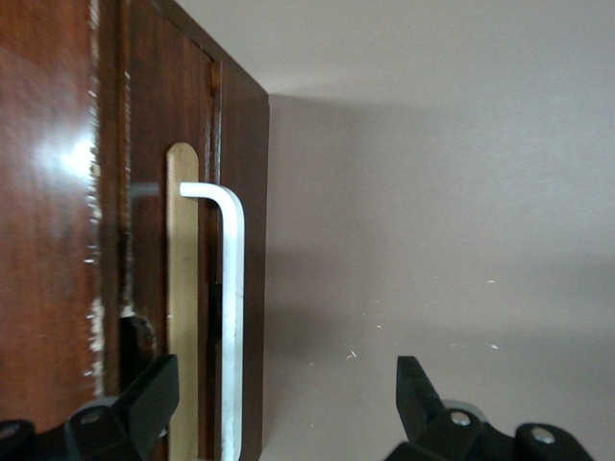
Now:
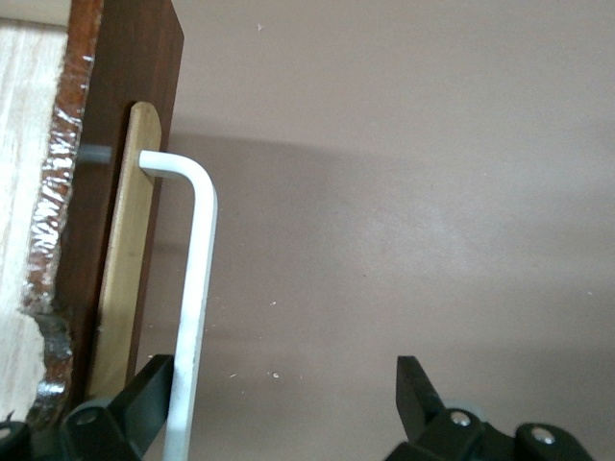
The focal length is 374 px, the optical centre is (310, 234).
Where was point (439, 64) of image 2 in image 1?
out of view
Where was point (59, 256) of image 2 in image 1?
moved
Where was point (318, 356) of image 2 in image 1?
[538, 332]
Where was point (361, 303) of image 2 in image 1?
[586, 283]
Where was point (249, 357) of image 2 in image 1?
[469, 331]
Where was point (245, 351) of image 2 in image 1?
[466, 326]
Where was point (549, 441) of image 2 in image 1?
on the gripper
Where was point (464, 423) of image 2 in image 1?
on the gripper
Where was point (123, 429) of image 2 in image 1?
on the gripper
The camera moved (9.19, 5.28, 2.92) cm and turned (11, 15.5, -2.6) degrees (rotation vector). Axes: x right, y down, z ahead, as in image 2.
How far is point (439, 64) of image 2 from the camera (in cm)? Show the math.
In image 1: out of view, so can't triangulate
Depth by eye: about 33.6 cm
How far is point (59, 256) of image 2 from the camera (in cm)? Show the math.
In image 1: it moved, so can't triangulate
Depth by eye: about 10.9 cm
